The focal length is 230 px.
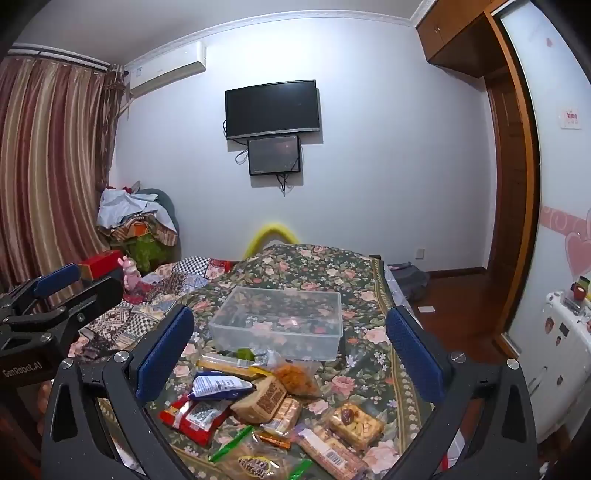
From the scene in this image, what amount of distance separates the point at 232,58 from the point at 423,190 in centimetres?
197.9

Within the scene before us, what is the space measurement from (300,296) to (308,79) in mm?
1697

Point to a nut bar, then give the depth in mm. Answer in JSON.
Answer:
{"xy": [355, 425], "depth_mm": 232}

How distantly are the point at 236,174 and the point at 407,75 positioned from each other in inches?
66.94

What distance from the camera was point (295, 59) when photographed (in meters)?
1.40

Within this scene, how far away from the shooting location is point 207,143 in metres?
1.68

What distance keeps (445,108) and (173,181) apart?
250.3cm

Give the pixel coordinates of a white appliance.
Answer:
(565,355)

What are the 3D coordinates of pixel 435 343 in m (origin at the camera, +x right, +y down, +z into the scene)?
(0.062, 0.042, 0.075)

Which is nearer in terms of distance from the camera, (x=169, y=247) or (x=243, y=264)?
(x=243, y=264)

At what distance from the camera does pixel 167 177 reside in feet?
5.88

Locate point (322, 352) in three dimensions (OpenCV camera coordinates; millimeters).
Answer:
(63, 198, 388)

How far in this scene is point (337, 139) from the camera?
1.58 meters

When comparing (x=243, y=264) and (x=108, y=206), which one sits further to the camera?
(x=108, y=206)

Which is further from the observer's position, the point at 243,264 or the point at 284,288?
the point at 243,264

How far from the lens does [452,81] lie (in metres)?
1.25

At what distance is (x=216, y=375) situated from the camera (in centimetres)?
30.1

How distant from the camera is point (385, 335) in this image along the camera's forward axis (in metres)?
0.43

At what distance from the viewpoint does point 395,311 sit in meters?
0.11
